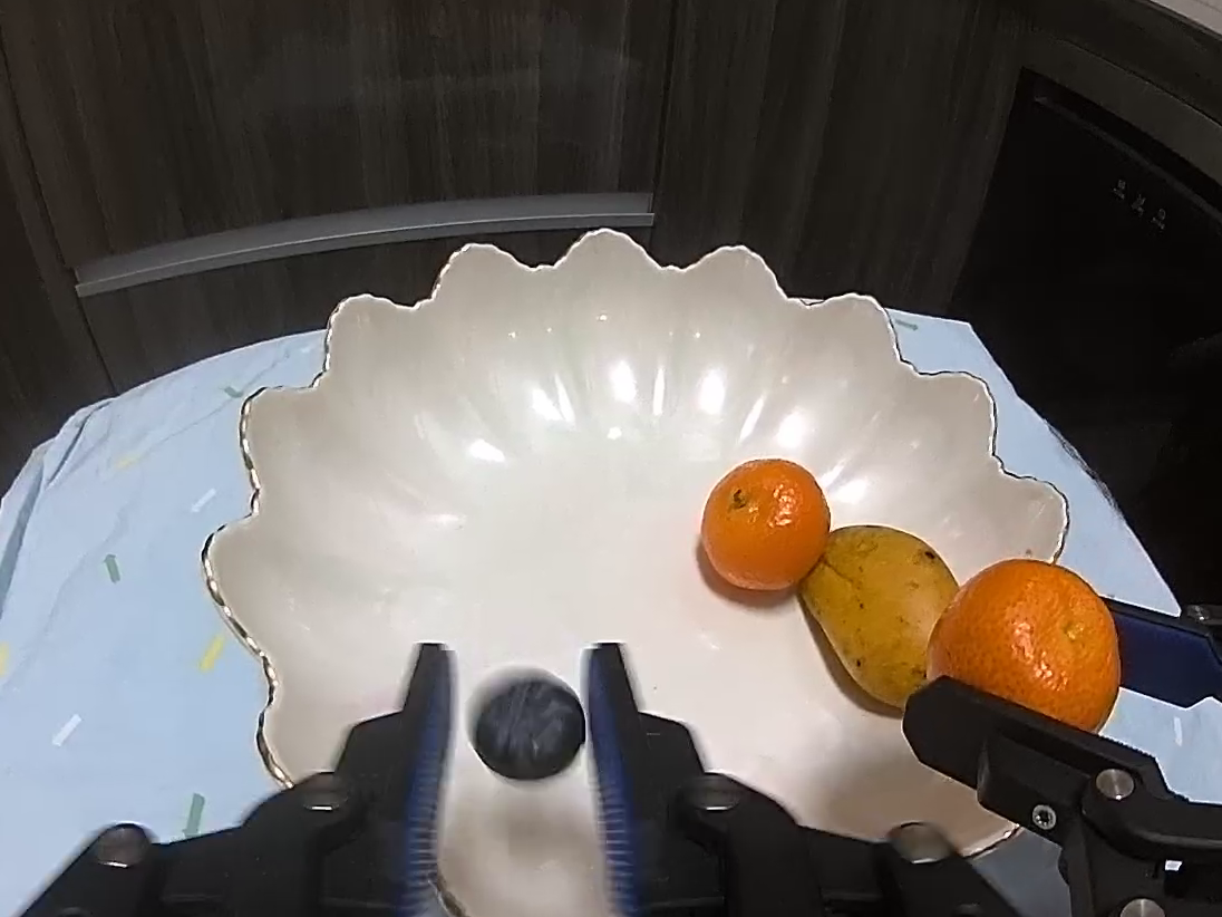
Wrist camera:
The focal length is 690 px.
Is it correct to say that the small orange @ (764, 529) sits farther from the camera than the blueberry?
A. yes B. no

A

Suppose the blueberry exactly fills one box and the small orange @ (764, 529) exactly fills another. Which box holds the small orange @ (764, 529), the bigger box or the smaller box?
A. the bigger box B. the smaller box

A

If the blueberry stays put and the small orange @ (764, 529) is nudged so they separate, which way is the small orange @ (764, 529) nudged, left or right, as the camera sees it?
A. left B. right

B

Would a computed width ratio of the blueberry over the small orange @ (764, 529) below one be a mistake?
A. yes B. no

B

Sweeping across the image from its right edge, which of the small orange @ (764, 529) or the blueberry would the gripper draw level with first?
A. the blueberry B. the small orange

B

